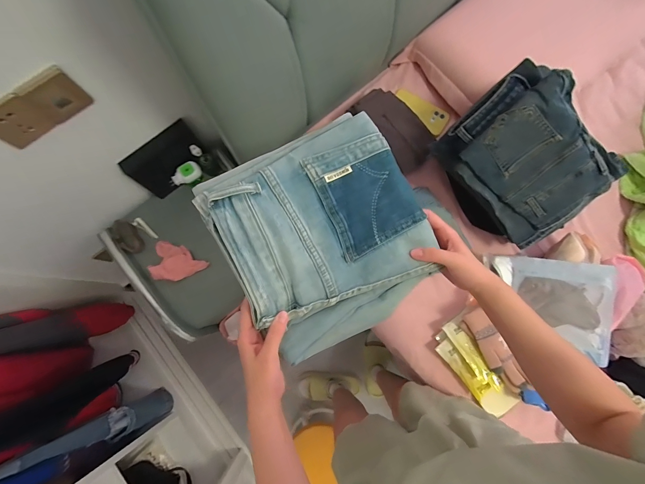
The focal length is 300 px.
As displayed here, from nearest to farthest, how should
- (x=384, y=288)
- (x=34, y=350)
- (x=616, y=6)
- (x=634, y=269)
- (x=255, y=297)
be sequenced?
(x=255, y=297) → (x=384, y=288) → (x=634, y=269) → (x=616, y=6) → (x=34, y=350)

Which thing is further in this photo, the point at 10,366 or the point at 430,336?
the point at 10,366

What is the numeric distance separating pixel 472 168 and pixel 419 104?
331 mm

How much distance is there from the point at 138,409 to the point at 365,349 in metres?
0.852

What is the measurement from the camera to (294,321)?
14.62 inches

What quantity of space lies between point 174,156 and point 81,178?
319 millimetres

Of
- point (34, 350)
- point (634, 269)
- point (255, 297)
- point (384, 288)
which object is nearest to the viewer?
point (255, 297)

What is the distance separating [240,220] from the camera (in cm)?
33.3

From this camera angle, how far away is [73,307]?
1.055 metres

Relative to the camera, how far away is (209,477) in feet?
3.687

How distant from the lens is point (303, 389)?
1225 mm

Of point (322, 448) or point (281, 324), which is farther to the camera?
point (322, 448)

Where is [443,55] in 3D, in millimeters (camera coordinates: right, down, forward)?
(352, -539, 863)

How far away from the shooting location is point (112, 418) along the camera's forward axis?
2.872ft

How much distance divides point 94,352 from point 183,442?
490 millimetres

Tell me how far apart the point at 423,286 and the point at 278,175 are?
538 mm

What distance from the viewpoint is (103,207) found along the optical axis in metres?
0.962

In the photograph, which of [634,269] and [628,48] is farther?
[628,48]

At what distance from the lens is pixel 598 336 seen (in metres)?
0.615

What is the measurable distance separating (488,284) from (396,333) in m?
0.435

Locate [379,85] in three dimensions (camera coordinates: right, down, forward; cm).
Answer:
(17.1, -47.1, 89.8)

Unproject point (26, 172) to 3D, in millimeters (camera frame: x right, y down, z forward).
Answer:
(-778, -182, 783)

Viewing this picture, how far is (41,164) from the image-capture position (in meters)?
0.810
